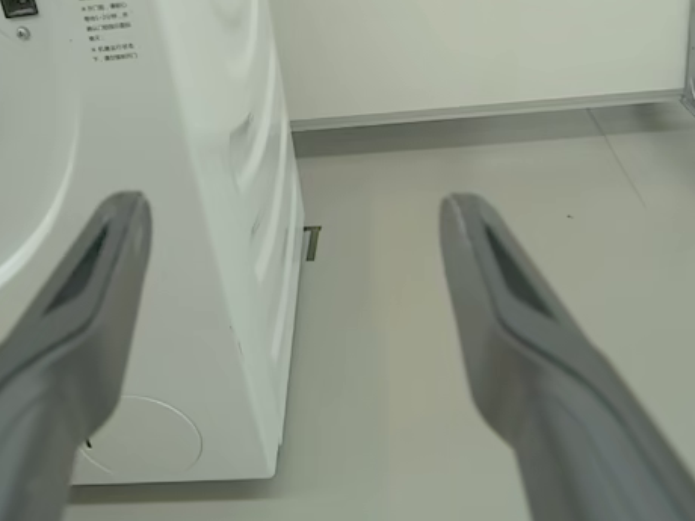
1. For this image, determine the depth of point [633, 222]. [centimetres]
About 99.5 cm.
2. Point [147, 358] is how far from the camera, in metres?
About 0.580 m.
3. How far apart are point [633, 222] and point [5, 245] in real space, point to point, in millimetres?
Estimated: 775 mm.
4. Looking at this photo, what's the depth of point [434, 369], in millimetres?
804 mm, roughly.
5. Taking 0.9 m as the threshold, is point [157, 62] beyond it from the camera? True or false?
false
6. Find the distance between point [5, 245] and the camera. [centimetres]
Its depth is about 53.0 cm.
